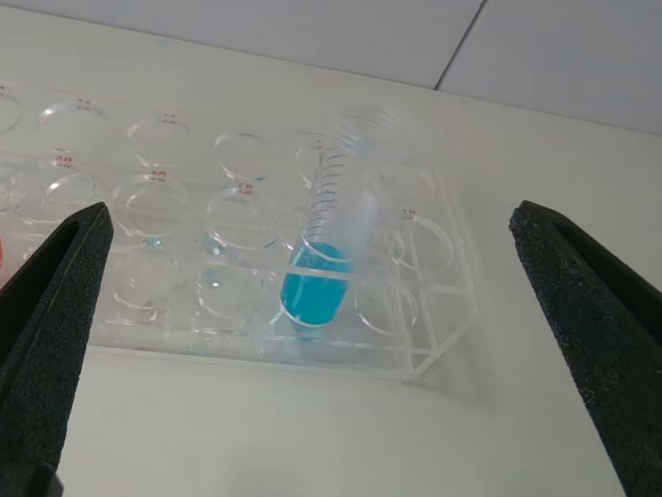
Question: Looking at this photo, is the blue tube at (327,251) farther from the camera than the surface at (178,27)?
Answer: no

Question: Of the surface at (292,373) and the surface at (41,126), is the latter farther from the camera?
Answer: yes

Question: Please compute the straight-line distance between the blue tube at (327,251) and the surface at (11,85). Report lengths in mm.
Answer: 245

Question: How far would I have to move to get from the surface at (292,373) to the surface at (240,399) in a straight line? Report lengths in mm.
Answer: 30

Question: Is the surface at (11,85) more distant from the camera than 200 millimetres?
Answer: yes

